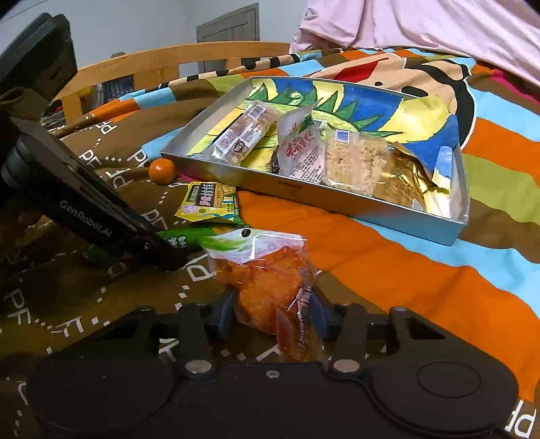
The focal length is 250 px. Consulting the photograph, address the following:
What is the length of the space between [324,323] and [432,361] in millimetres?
50

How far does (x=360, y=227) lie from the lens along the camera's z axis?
214mm

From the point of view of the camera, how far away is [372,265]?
0.564ft

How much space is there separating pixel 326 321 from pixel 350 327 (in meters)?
0.02

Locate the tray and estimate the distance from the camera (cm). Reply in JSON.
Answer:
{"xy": [303, 192], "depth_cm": 23.0}

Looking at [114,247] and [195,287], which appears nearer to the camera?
[114,247]

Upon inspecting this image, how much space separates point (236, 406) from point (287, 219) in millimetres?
188

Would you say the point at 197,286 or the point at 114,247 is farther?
the point at 197,286

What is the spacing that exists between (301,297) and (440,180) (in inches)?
8.53

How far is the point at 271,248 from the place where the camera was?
166mm

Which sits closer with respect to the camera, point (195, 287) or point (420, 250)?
point (195, 287)

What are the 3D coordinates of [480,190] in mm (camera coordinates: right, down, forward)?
(244, -50, 219)

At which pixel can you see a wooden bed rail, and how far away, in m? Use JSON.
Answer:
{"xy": [152, 64], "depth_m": 0.454}

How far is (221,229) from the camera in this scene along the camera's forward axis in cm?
20.4

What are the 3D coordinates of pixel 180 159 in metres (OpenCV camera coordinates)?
(-0.109, -0.086, 0.273)

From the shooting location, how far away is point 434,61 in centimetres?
32.0

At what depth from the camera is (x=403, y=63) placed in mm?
355

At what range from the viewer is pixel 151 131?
301mm

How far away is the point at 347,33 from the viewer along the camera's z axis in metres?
0.56
